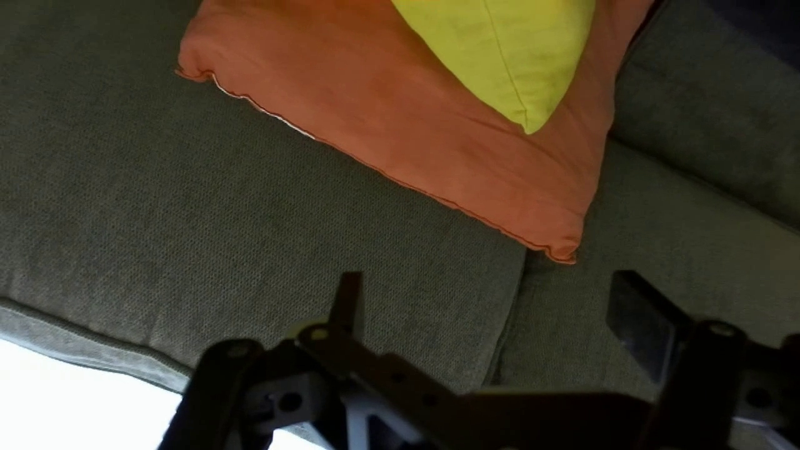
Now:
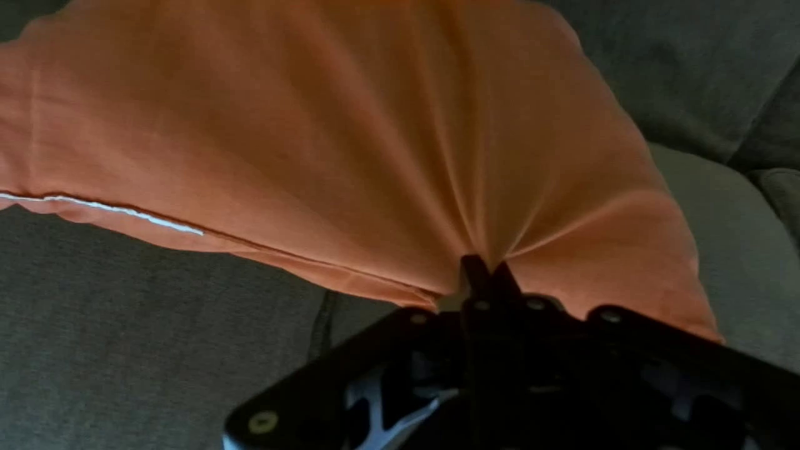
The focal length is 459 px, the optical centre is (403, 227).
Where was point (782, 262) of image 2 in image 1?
out of view
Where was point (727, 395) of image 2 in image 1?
on the gripper
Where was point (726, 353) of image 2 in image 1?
on the gripper
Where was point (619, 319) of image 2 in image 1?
on the gripper
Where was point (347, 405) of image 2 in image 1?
on the gripper
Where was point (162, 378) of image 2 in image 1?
hidden
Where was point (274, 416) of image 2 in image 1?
on the gripper
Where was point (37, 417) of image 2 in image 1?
hidden
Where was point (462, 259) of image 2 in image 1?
moved
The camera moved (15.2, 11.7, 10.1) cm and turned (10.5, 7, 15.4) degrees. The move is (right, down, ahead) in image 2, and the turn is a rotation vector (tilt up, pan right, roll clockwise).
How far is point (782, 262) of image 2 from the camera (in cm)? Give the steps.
In image 1: out of view, so can't triangulate
Estimated depth ≈ 55.5 cm
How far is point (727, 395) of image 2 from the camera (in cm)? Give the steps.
In image 1: it moves with the camera, so can't triangulate
Estimated depth ≈ 9.8 cm
